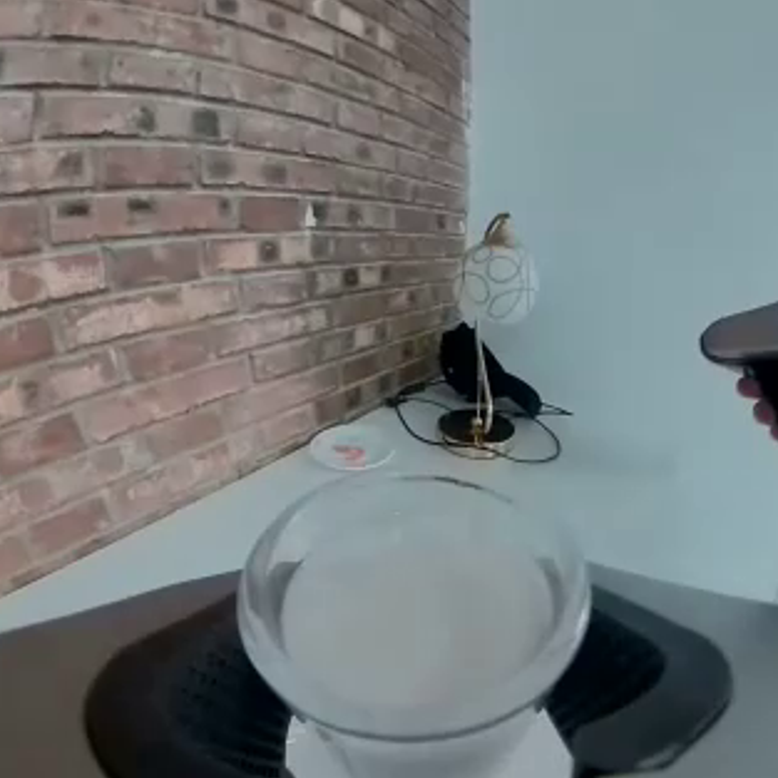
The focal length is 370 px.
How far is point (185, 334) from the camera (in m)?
0.448
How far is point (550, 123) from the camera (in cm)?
76.2
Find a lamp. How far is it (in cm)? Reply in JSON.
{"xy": [495, 292], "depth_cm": 50.5}
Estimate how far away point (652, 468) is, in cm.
62.2
